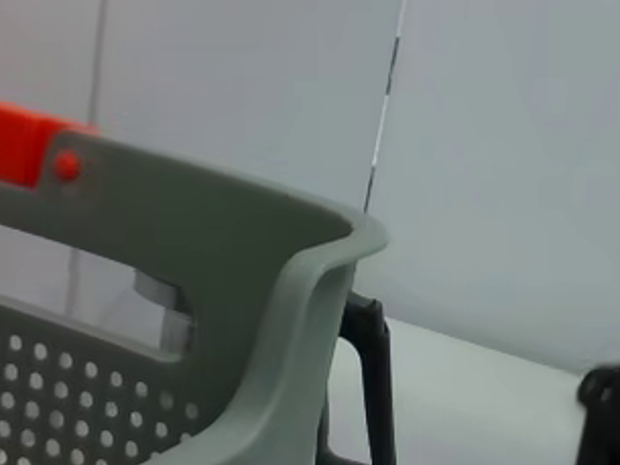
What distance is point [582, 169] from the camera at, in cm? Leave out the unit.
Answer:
88.8
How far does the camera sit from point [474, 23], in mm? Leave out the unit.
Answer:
910
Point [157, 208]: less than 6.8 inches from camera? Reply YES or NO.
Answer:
NO.
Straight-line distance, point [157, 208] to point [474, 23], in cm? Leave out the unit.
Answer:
56.9
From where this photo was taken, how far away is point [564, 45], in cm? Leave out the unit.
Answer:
88.2
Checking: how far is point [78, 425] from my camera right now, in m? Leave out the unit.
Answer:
0.405
